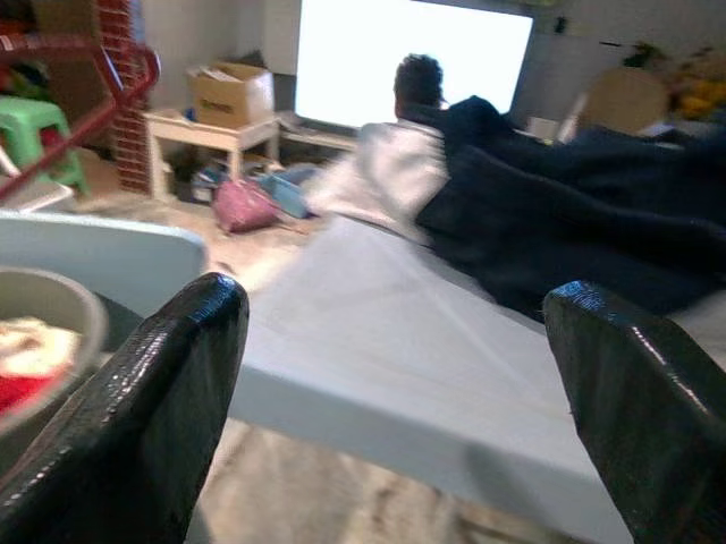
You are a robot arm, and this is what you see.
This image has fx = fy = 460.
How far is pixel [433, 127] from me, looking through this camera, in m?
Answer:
0.371 m
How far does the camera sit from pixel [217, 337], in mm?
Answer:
80 mm
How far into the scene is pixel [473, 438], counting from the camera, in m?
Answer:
0.208 m
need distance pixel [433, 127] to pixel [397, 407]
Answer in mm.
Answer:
240 mm
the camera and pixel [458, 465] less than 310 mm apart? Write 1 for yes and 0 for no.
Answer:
1
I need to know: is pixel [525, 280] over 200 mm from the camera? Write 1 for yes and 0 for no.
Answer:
1
